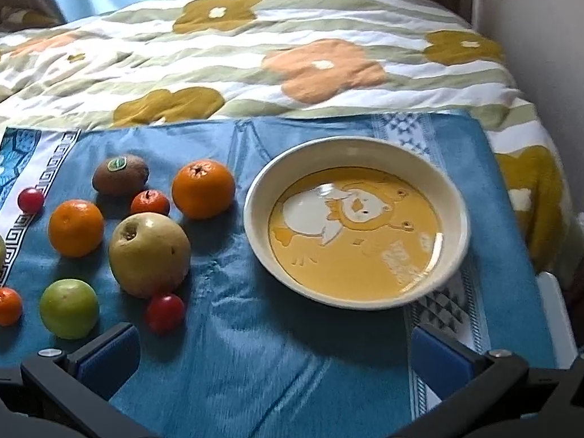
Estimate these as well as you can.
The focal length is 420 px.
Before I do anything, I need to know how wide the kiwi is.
Around 4.4 cm, I'd say.
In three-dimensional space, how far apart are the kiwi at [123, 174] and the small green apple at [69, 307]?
approx 16.7 cm
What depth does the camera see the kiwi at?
It's about 43.0 cm away.
